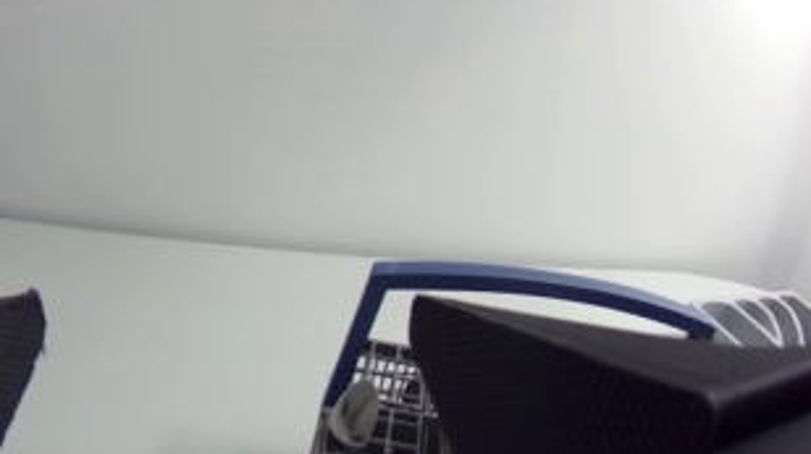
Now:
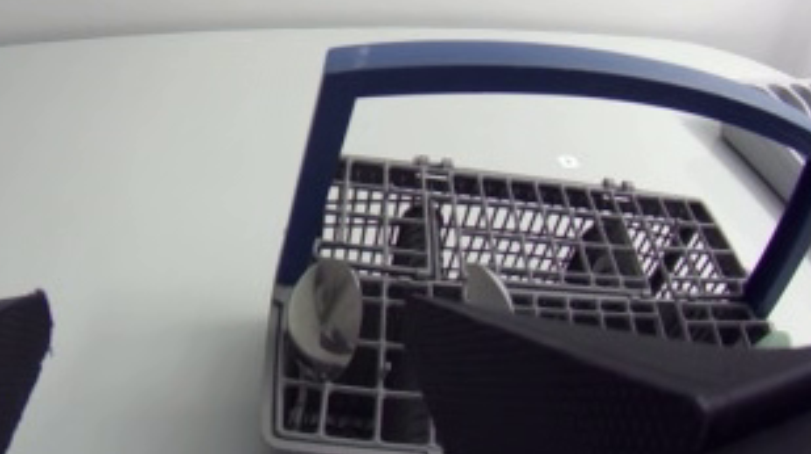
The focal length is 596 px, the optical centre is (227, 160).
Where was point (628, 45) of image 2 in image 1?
[621, 276]
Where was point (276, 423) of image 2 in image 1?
out of view
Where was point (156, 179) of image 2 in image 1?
[216, 353]
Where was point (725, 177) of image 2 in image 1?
hidden
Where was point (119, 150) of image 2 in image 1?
[188, 328]
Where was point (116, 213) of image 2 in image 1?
[184, 373]
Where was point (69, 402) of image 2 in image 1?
out of view
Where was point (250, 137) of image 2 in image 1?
[293, 333]
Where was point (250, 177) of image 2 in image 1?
[291, 361]
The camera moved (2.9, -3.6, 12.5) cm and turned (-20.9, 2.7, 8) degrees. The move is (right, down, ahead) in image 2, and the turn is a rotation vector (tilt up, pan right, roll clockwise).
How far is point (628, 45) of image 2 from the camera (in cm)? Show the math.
In image 1: (621, 276)
Lens distortion: too large to triangulate
Depth by eye ~ 65.7 cm
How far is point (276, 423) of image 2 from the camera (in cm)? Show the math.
In image 1: out of view, so can't triangulate
Depth by eye ~ 17.2 cm
